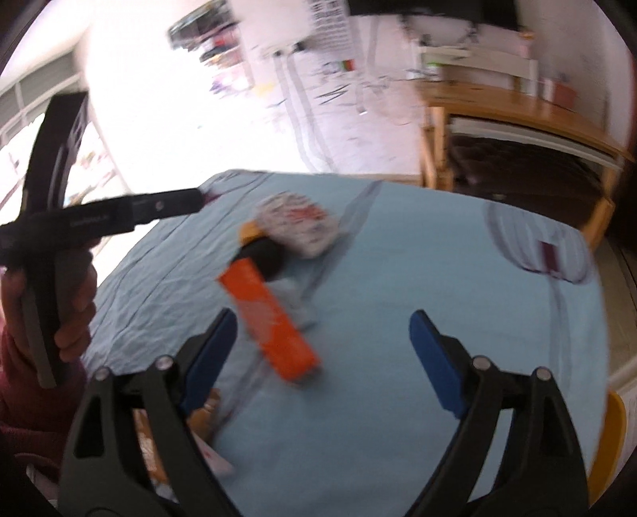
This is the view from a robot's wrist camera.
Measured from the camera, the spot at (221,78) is 129.1 centimeters away.
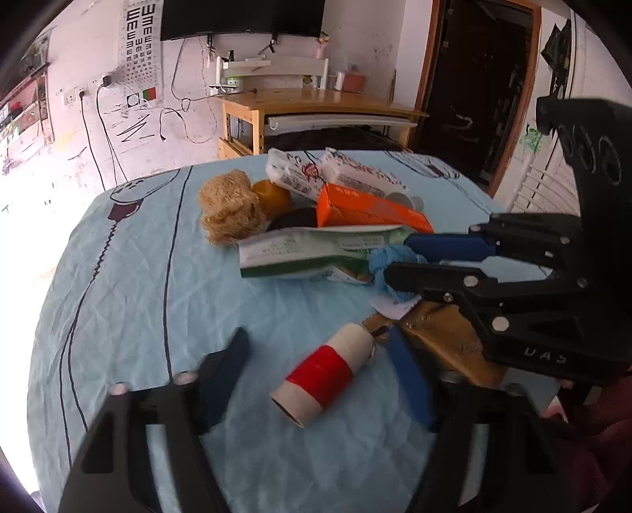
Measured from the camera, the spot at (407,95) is 158.1 centimeters away.
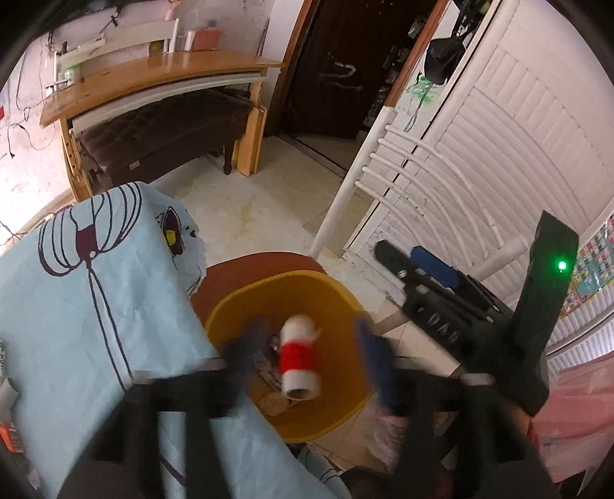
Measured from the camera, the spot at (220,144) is 106.6 centimeters away.
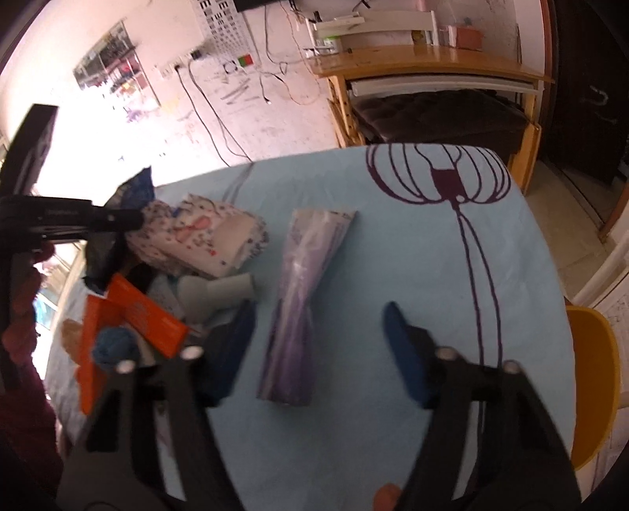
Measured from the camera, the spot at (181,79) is 101.6 centimeters away.
